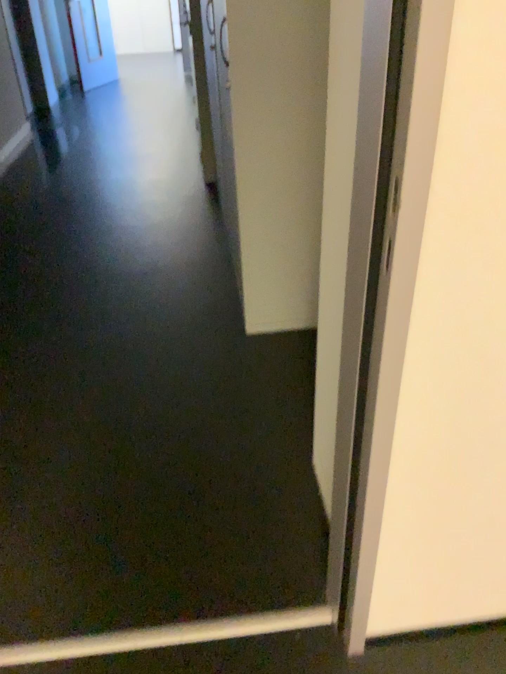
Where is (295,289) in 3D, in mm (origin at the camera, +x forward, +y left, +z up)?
(2301, -175, 163)

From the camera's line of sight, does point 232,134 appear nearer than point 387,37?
No

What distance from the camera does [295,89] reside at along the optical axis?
1.88 meters

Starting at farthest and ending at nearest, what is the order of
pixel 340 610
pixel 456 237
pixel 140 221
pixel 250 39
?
pixel 140 221, pixel 250 39, pixel 340 610, pixel 456 237

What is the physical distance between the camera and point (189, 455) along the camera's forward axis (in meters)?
1.77

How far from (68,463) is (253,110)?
50.7 inches

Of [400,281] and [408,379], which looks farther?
[408,379]

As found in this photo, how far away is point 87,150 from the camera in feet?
16.2

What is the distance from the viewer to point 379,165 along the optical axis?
28.0 inches

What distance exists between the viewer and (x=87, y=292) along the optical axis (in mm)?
2738

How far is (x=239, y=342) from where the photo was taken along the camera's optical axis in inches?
92.0

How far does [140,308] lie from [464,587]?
1838mm

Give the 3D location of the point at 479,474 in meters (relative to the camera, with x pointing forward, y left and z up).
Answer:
(1.03, -0.41, -0.26)

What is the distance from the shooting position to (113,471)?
1.74m

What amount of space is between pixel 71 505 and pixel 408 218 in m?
1.34

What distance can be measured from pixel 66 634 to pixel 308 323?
1478 mm

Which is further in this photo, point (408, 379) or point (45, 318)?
point (45, 318)

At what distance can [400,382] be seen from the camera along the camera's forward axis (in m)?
0.84

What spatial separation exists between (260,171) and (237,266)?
1.43ft

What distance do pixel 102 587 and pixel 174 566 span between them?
180 mm

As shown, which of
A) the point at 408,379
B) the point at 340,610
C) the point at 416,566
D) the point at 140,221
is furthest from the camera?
the point at 140,221

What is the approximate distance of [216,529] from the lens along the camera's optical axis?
155 cm

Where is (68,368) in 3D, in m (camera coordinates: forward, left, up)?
(2.23, 0.72, -0.15)
